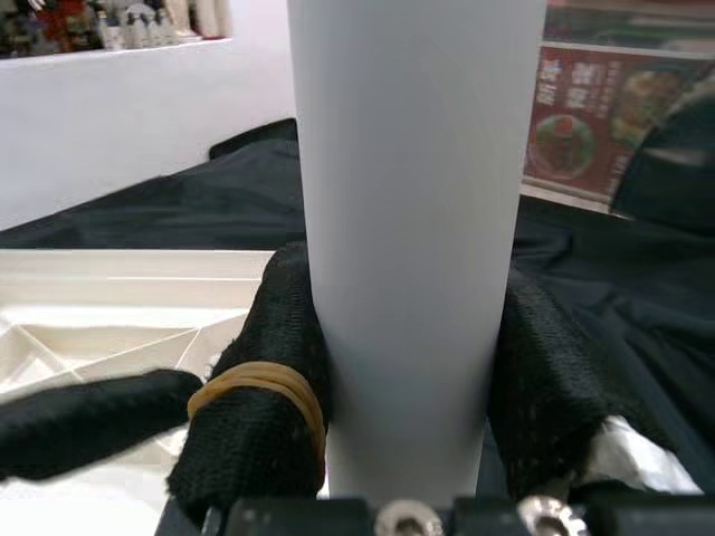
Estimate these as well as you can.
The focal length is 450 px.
The estimated depth of point (712, 165) from the camera is fifty centimetres.
From the lens, point (508, 460) is about seven centimetres away.
Point (196, 414) and point (648, 55) are sixty-three centimetres apart.
The distance separating point (508, 460) and point (522, 101) is roughly five centimetres.
Point (522, 101) is at a depth of six centimetres.
